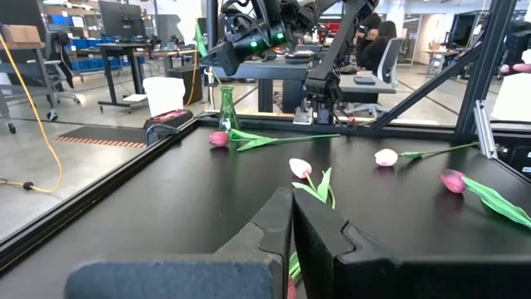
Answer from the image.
Should the end effector go left or right so it's aligned with the leaf located at <496, 203>?
Answer: The leaf located at <496, 203>? right.
How far do I need to slide sideways to line up with the pale pink tulip located at <301, 167>? Measure in inches.
Answer: My estimate is 2.0 inches to the right.
Where does the leaf located at <496, 203> lie vertically with respect to the gripper's line of approach, according to the wrist camera? Measure in inches.
Answer: Should be 5.8 inches down.
Going 22 inches along the direction the fingers point: short of the pale pink tulip located at <301, 167> still?
Answer: No
